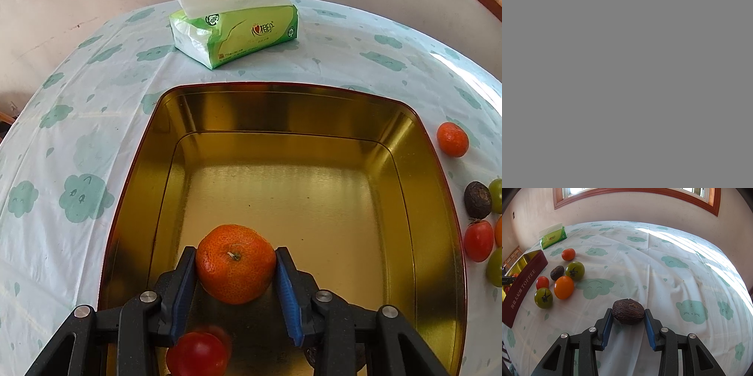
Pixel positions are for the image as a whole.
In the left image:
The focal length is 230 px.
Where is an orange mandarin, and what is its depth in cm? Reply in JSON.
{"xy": [235, 264], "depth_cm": 9.8}
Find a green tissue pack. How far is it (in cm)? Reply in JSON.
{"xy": [237, 34], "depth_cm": 19.7}
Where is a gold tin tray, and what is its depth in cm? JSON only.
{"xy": [311, 117], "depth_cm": 14.9}
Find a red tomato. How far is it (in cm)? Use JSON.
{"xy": [198, 360], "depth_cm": 8.6}
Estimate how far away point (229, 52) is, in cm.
21.0
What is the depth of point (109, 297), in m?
0.085
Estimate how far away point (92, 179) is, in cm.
16.8
